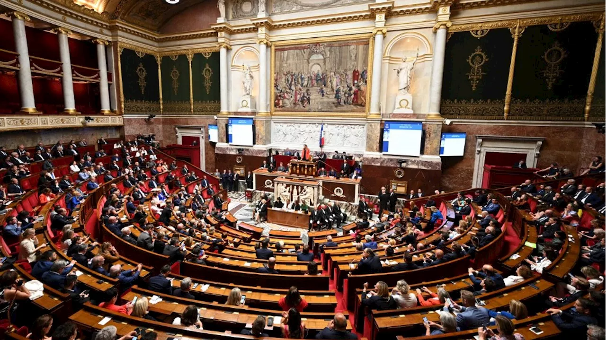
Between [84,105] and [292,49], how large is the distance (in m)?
14.1

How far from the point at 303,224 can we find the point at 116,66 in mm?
16392

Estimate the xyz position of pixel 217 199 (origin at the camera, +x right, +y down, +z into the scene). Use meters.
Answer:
(-4.24, 1.45, 13.92)

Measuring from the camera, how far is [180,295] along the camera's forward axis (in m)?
5.00

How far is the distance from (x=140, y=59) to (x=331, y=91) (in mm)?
13691

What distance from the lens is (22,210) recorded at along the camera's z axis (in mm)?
8031

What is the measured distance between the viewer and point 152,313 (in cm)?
447

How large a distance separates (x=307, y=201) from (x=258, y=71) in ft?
33.7

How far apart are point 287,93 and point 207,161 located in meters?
7.93

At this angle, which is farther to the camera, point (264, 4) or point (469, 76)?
point (264, 4)

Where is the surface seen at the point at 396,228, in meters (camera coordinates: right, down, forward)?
(2.99, 1.87, 8.98)

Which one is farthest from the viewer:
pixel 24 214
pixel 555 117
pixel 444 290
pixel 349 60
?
pixel 349 60

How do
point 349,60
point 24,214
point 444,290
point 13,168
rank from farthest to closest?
point 349,60 > point 13,168 > point 24,214 > point 444,290

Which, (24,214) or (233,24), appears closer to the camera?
(24,214)

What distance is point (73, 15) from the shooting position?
51.5 feet

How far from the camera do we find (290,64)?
18.3 meters

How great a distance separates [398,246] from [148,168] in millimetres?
13577

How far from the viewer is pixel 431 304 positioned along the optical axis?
4.75 metres

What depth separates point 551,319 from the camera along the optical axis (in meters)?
3.80

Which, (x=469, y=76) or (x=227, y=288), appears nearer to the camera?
(x=227, y=288)

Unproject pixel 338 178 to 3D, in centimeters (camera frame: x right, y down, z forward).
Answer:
(197, 50, 1559)

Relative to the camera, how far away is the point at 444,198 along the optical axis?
43.9 ft

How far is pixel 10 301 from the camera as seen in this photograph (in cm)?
386
